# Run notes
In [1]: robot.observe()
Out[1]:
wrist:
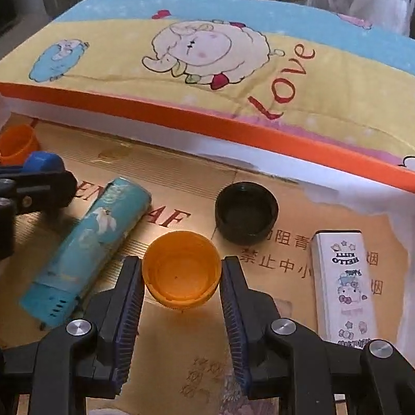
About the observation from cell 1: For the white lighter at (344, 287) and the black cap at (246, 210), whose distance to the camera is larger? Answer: the black cap
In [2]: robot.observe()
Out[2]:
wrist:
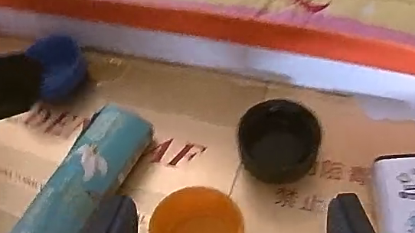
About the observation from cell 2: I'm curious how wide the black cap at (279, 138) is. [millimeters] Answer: 29 millimetres
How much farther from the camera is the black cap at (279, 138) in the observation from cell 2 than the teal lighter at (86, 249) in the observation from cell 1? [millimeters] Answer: 29 millimetres
